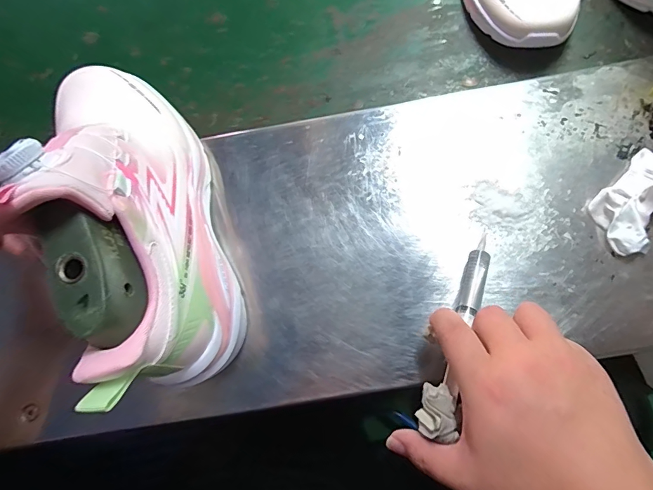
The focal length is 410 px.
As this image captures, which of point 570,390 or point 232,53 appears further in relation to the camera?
point 232,53

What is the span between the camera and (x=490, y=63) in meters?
0.387

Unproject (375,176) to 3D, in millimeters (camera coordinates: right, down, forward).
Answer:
(43, -59, 351)

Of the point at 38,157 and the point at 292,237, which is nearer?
the point at 38,157

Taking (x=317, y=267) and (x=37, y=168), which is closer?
(x=37, y=168)

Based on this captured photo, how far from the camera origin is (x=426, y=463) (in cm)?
23.8

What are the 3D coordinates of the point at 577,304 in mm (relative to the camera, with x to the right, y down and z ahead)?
(193, 46, 301)

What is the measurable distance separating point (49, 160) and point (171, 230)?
7.7 cm

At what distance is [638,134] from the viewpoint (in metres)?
0.318

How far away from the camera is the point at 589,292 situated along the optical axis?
302mm

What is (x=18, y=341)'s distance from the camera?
0.416 meters

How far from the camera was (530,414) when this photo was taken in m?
0.204

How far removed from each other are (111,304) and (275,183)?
6.52 inches

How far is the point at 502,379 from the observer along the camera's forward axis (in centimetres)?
21.8

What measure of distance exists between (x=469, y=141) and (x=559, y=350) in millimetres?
190

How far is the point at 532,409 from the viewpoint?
205mm

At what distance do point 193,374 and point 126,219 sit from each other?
0.114m

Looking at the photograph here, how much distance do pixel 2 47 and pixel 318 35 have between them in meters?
0.689

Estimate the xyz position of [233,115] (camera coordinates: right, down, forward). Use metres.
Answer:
(-0.089, -0.127, 0.417)

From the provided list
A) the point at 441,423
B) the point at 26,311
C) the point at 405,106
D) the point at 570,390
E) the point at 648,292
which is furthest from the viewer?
the point at 26,311

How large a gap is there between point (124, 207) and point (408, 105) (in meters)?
0.238

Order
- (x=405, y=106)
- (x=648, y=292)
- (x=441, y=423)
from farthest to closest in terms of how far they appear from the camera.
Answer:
(x=405, y=106), (x=648, y=292), (x=441, y=423)

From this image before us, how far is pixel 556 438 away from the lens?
0.197m
